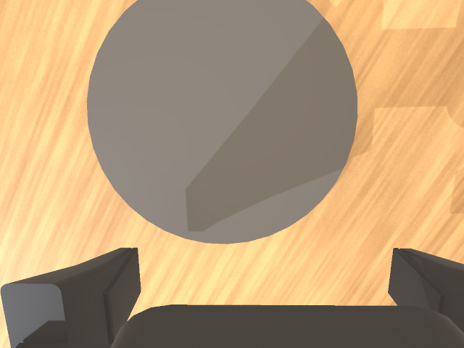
The coaster at column 222, row 114 has a depth from the camera of 5.0 inches.
The distance from the camera to point column 63, row 32 comes out to 4.8 inches.
The estimated depth of point column 100, row 171 from the camera is 5.3 inches.
Looking through the camera, point column 401, row 74 is about 5.0 inches away.
Between point column 228, row 144 and the coaster at column 222, row 114, the distance is 0.5 inches.
The depth at point column 54, row 167 is 5.3 inches.
